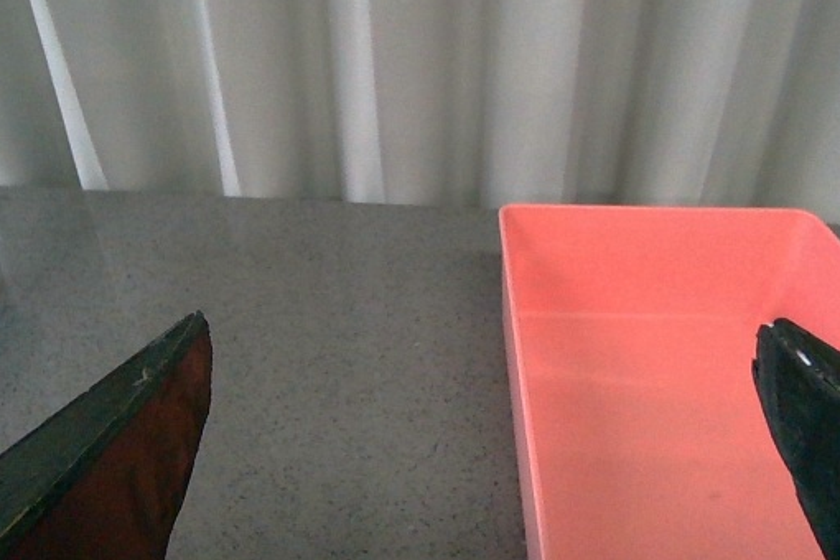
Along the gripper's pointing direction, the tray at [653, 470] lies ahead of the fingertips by 19.9 cm.
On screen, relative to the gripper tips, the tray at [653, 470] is lower.
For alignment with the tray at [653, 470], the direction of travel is right.
